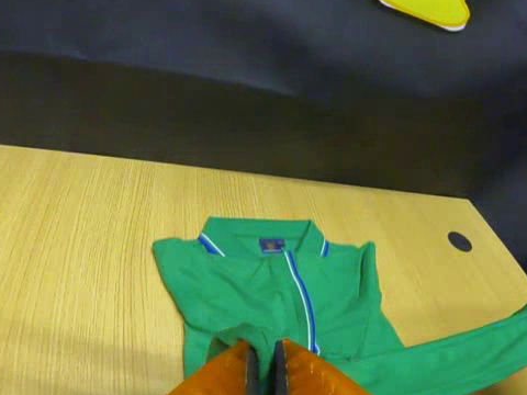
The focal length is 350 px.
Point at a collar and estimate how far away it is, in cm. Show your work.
Position in the image: (231, 237)
Endpoints: (199, 237), (326, 242)
Apparent span = sqrt((326 - 199)**2 + (242 - 237)**2) = 127 px
Physical span ~ 16.7 cm
Depth = focal length * physical span / apparent span = 350 * 16.7 / 127 = 46.0 cm
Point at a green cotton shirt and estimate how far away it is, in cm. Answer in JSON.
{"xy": [265, 284], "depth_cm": 37.7}
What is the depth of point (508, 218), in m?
0.574
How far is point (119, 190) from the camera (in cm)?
44.9
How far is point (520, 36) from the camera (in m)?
0.382
